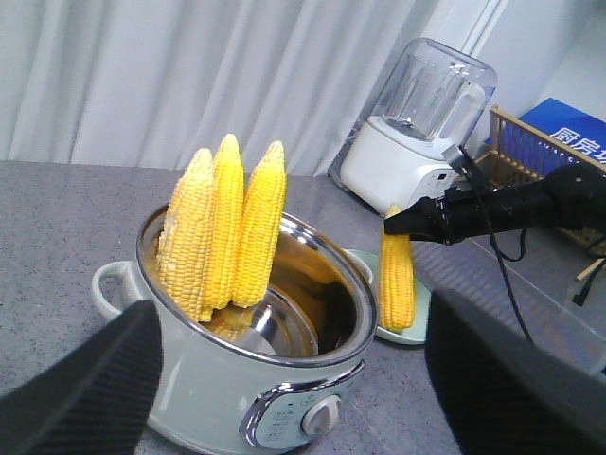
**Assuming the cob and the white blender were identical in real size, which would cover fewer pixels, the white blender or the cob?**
the white blender

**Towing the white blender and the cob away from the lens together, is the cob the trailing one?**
yes

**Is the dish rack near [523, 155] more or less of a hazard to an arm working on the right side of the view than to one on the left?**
more

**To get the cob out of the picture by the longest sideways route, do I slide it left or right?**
left

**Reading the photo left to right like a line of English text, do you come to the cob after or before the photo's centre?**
after

